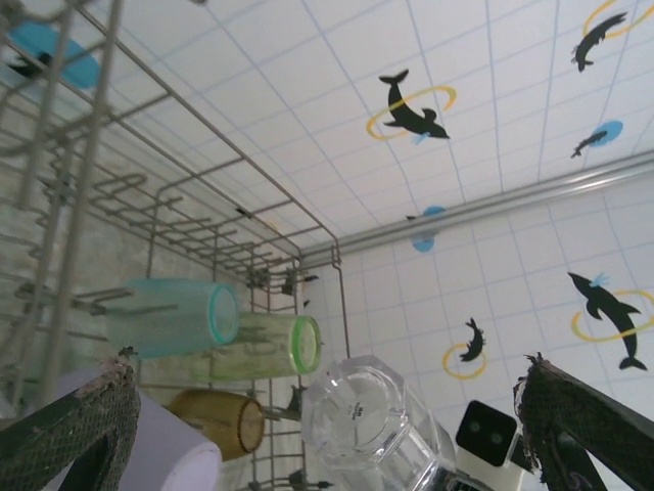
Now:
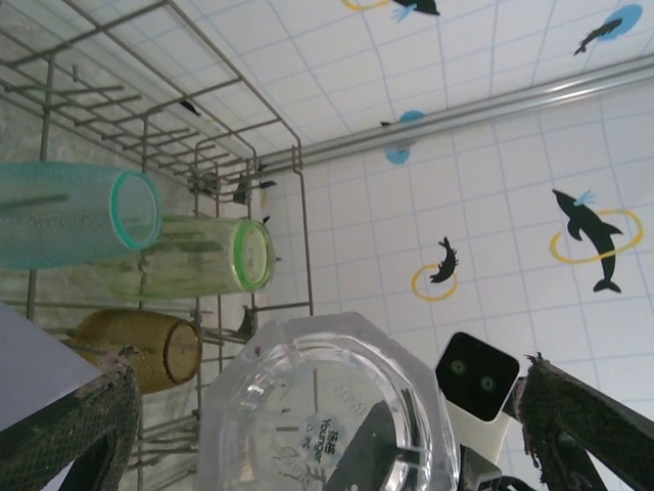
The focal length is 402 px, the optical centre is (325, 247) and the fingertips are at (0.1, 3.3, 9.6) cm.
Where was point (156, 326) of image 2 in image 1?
[231, 404]
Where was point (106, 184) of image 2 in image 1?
[205, 296]
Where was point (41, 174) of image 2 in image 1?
[160, 289]
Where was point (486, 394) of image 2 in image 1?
[496, 445]
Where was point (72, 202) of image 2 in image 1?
[181, 309]
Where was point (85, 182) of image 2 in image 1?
[191, 295]
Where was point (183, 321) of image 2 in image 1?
[251, 400]
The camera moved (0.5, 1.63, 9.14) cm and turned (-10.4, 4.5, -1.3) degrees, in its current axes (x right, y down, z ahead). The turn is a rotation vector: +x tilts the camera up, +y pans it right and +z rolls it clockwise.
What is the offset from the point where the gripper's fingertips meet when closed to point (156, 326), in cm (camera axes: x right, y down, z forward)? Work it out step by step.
Same point in image 1: (231, 404)
Lens distortion: small
With the camera's turn undone = (231, 404) rotated by (10.4, -4.5, 1.3) degrees = (200, 325)
Parallax in x = 200 - 156 = 44 px
Pixels from centre = 200 - 325 = -125 px
Depth = (focal length · move right - pixels from centre · move ahead) / parallax = (402 · 0.5 - (-125) · 9.14) / 44 = (201 - (-1142.5)) / 44 = 1343.5 / 44 = 30.5 cm
Right of the camera = (x - centre x) · depth / focal length = (156 - 325) · 30.5 / 402 = -12.8 cm
Down from the camera = (y - centre y) · depth / focal length = (326 - 247) · 30.5 / 402 = 6.0 cm
Offset = (right, down, depth) - fingertips = (-12.8, 6.0, 30.5) - (0.1, 3.3, 9.6) = (-12.9, 2.7, 20.9) cm
Between the fingers? no
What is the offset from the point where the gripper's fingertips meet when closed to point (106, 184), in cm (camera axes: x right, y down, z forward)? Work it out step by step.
Same point in image 1: (205, 296)
Lens distortion: small
With the camera's turn undone = (205, 296) rotated by (10.4, -4.5, 1.3) degrees = (170, 220)
Parallax in x = 170 - 106 = 64 px
Pixels from centre = 170 - 325 = -155 px
Depth = (focal length · move right - pixels from centre · move ahead) / parallax = (402 · 0.5 - (-155) · 9.14) / 64 = (201 - (-1416.7)) / 64 = 1617.7 / 64 = 25.3 cm
Right of the camera = (x - centre x) · depth / focal length = (106 - 325) · 25.3 / 402 = -13.8 cm
Down from the camera = (y - centre y) · depth / focal length = (184 - 247) · 25.3 / 402 = -4.0 cm
Offset = (right, down, depth) - fingertips = (-13.8, -4.0, 25.3) - (0.1, 3.3, 9.6) = (-13.9, -7.3, 15.7) cm
Between the fingers? no
